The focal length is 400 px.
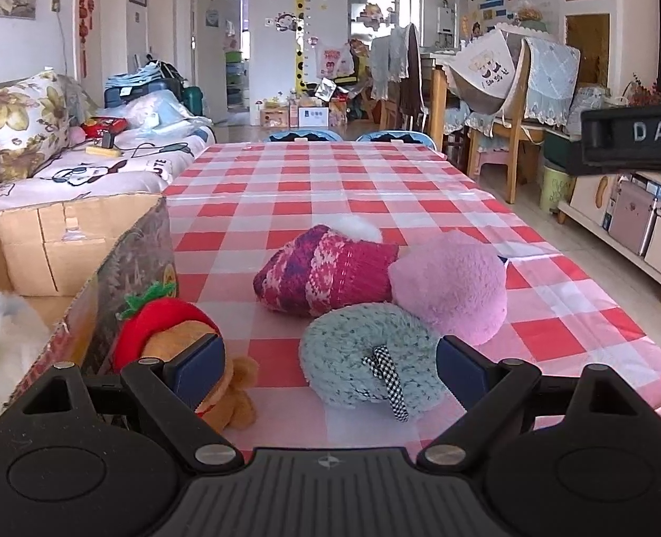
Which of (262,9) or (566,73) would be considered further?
(262,9)

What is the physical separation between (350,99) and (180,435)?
12.754 ft

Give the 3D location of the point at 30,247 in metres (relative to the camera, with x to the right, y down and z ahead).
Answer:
(-0.255, -0.014, 0.261)

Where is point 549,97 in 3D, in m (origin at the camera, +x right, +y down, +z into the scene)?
(1.010, -0.774, 1.469)

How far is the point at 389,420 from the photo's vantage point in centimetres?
20.5

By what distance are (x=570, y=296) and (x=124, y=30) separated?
2.842m

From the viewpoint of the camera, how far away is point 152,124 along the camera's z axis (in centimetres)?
145.8

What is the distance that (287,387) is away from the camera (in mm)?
228

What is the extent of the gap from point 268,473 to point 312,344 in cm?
15.5

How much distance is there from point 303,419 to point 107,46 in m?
2.820

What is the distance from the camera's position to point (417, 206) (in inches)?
20.20

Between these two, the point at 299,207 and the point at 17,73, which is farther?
the point at 17,73

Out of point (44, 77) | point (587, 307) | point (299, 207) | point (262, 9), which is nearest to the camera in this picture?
point (587, 307)

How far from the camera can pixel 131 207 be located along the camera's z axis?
0.264 meters

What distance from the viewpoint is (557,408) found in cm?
8.4

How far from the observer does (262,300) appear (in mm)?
295

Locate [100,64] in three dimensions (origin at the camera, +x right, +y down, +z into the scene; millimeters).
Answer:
(-1547, -1346, 2022)

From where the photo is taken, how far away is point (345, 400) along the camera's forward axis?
19.8 cm

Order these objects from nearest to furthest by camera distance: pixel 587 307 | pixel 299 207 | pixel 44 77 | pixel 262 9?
pixel 587 307 < pixel 299 207 < pixel 44 77 < pixel 262 9

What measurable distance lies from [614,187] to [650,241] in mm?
280

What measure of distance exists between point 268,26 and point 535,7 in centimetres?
248.7

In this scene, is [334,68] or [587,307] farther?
[334,68]

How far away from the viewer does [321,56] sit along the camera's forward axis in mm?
3365
